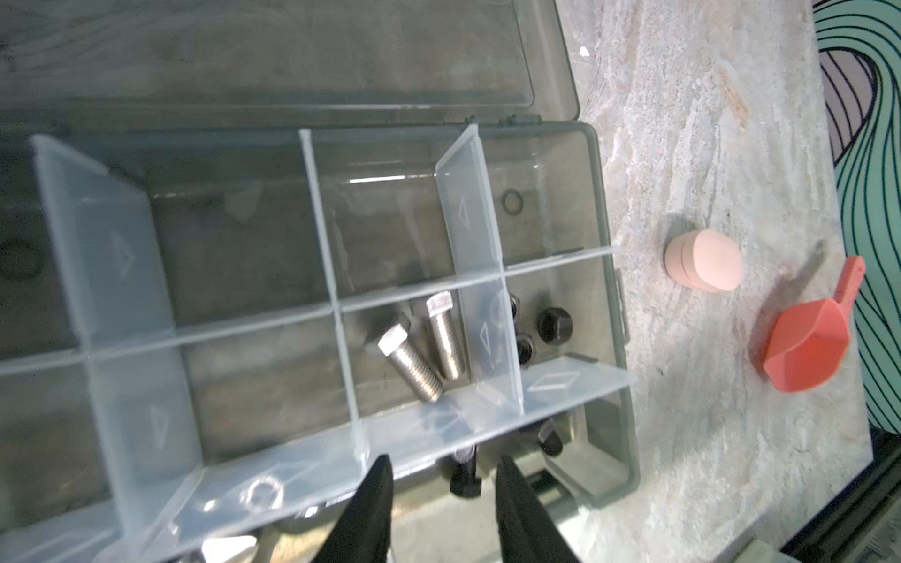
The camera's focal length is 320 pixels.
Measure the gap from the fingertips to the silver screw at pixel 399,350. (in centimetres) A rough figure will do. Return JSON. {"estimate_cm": 8}
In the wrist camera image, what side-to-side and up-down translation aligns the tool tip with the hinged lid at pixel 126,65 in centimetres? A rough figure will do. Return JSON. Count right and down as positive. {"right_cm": -14, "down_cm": -11}
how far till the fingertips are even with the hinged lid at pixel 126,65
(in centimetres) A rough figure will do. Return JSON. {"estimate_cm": 11}
